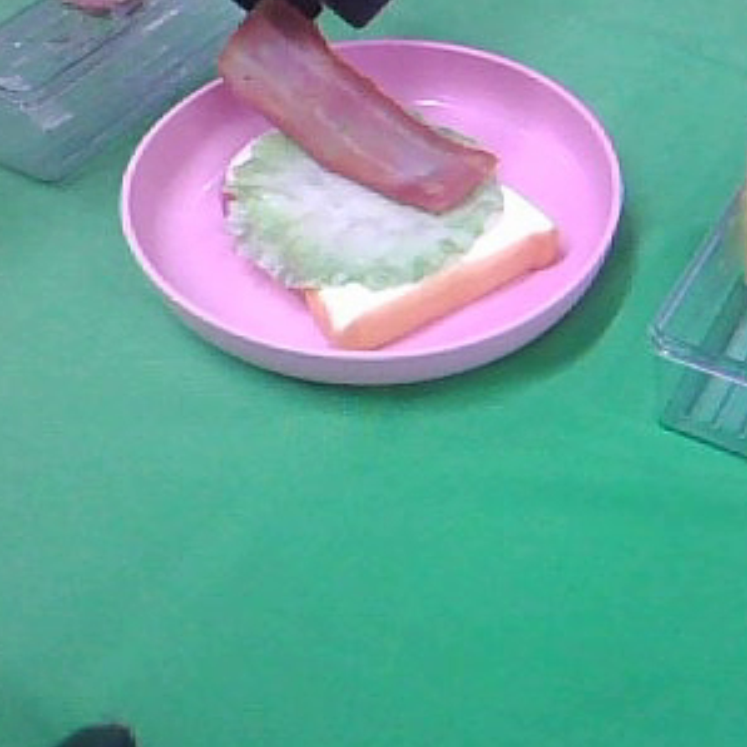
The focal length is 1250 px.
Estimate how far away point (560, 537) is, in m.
0.436
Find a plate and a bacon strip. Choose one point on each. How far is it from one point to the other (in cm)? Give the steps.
Plate: at (557, 154), depth ≈ 55.4 cm
Bacon strip: at (349, 126), depth ≈ 52.0 cm
Offset across the image ≈ 8.8 cm
Depth offset = 55.4 − 52.0 = 3.4 cm
Distance = √(offset across the image² + depth offset²) = √(8.8² + 3.4²) = 9.4 cm
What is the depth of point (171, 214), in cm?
52.7
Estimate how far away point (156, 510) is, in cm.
44.3
